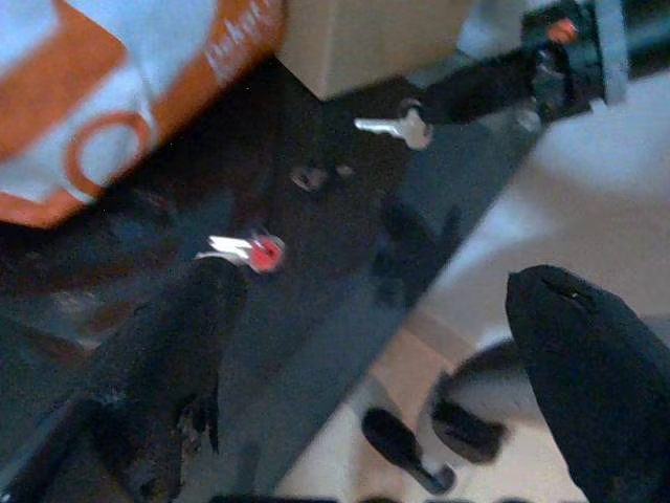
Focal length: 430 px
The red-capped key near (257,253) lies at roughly 27 cm from the camera.
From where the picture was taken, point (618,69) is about 18 cm away.
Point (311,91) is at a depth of 38 cm.
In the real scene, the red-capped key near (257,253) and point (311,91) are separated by 18 cm, point to point.
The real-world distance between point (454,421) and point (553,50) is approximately 41 cm.
